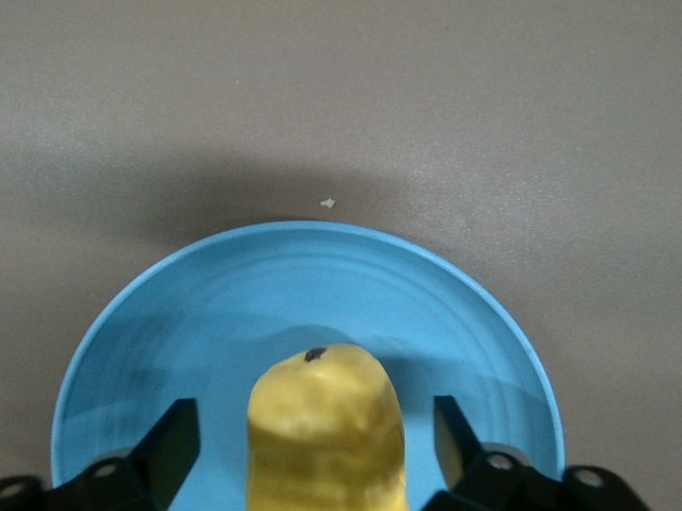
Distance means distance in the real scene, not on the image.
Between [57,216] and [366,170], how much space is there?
0.128 metres

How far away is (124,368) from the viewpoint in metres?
0.162

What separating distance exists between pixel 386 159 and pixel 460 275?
5.4 cm

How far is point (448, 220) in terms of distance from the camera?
6.54 inches

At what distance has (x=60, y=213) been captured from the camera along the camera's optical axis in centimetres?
16.8

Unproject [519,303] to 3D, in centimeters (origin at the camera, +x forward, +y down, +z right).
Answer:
(17.0, 1.9, 7.3)

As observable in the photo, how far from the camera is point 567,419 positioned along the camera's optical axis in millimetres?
176

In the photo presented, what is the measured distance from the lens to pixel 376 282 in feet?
0.525

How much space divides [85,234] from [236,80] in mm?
88

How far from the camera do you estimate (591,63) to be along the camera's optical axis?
0.157m

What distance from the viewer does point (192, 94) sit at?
6.34 inches

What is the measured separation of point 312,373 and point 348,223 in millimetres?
62

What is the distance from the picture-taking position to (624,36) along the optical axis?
0.156m

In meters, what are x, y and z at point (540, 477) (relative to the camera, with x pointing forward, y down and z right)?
(0.106, 0.057, 0.051)
